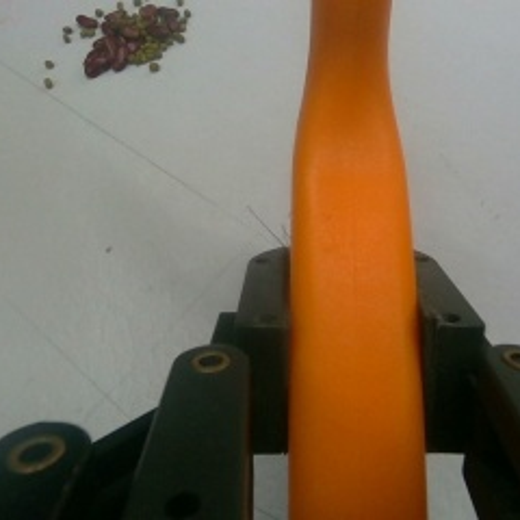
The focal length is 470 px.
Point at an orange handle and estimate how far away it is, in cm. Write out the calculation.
Position in the image: (356, 362)
Endpoints: (292, 262), (413, 258)
Span in the image = sqrt((413 - 292)^2 + (262 - 258)^2) = 121 px
Physical span ≈ 2.2 cm
Depth = focal length * physical span / span in the image = 470 * 2.2 / 121 = 8.5 cm
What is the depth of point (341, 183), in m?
0.091
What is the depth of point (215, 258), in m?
0.212
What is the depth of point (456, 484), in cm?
16.4
